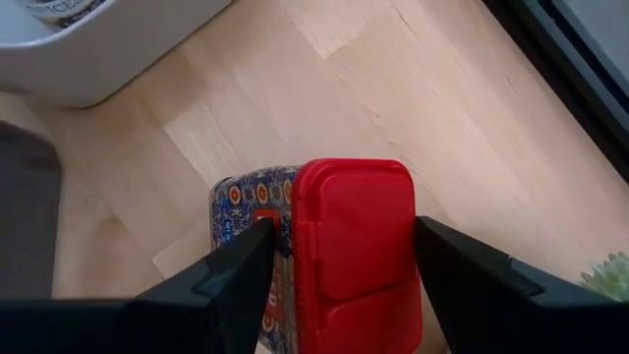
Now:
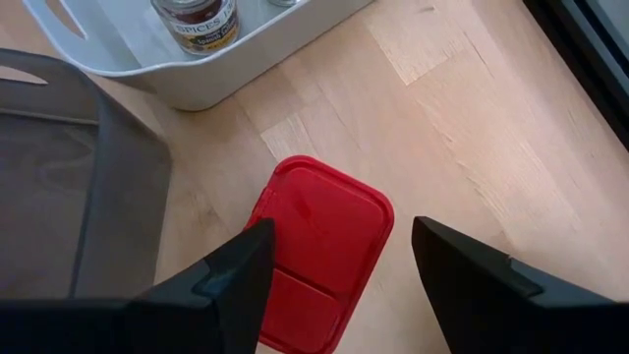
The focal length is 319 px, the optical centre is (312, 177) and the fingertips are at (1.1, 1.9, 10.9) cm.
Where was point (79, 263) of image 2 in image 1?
out of view
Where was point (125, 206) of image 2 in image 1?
out of view
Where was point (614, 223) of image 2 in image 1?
[563, 192]
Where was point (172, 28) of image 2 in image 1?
[30, 11]
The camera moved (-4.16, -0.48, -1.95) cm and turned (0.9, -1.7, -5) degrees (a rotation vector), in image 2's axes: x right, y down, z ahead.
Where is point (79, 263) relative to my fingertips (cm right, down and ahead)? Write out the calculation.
Same point in image 1: out of view, so can't triangulate
Estimated depth ≈ 10.4 cm
Right of the camera = (x − centre x) × depth / focal length = (79 − 312) × 10.4 / 319 = -7.6 cm
Down from the camera = (y − centre y) × depth / focal length = (263 − 177) × 10.4 / 319 = 2.8 cm
From the fingertips = (right, down, depth) − fingertips = (-7.6, 2.8, 10.4) − (1.1, 1.9, 10.9) = (-8.7, 0.9, -0.5) cm
If I closed now, would that point be between the fingertips? no
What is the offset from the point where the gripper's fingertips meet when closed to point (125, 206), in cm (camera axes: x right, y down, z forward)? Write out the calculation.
Same point in image 1: out of view, so can't triangulate
Estimated depth ≈ 13.0 cm
Right of the camera = (x − centre x) × depth / focal length = (125 − 312) × 13.0 / 319 = -7.6 cm
Down from the camera = (y − centre y) × depth / focal length = (206 − 177) × 13.0 / 319 = 1.2 cm
From the fingertips = (right, down, depth) − fingertips = (-7.6, 1.2, 13.0) − (1.1, 1.9, 10.9) = (-8.7, -0.7, 2.1) cm
If I closed now, would that point be between the fingertips? no
